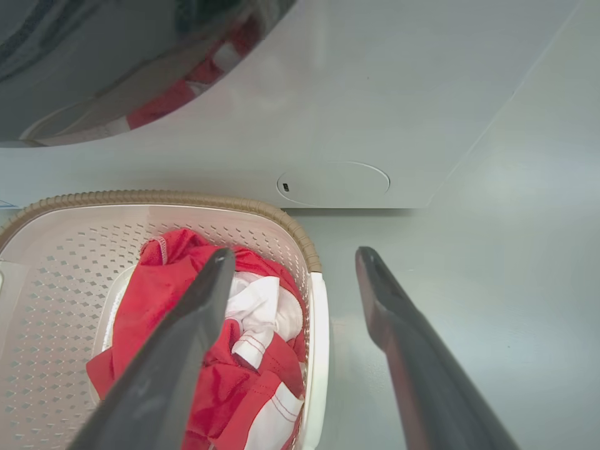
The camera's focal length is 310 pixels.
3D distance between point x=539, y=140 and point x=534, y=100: 0.06 m
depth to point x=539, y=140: 0.35 m
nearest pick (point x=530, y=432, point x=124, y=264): point x=530, y=432
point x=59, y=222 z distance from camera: 0.27 m
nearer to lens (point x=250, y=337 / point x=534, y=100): point x=250, y=337
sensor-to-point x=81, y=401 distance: 0.27 m
